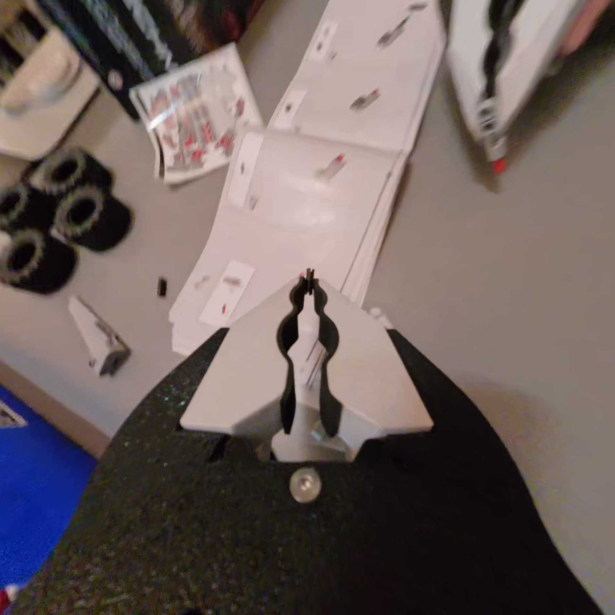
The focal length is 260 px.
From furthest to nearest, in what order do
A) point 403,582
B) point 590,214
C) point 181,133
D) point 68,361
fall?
point 181,133, point 68,361, point 590,214, point 403,582

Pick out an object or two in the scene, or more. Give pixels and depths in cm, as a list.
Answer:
- open instruction booklet (299, 216): 19.3 cm
- sticker sheet (196, 116): 25.9 cm
- small black pin (162, 287): 21.0 cm

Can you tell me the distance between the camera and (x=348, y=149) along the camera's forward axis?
7.34 inches

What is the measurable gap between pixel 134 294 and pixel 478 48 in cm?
28.6

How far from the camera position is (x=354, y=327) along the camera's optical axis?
0.319ft

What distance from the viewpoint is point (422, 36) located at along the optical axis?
22.9cm

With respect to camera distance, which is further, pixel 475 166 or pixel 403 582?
pixel 475 166

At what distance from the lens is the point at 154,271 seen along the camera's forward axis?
22.0cm

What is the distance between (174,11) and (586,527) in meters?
0.443

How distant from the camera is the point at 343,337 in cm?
9.2

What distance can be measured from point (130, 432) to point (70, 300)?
0.774 feet

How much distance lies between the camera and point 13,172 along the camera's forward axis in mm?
301

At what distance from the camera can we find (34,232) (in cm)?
22.6

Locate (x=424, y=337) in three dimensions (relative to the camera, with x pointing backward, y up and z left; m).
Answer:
(-0.162, -0.019, -0.073)

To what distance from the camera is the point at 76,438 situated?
0.629 ft

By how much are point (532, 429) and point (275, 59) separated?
1.226ft

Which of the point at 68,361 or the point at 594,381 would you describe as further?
the point at 68,361

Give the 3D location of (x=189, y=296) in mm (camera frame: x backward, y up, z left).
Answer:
(-205, 9, 94)
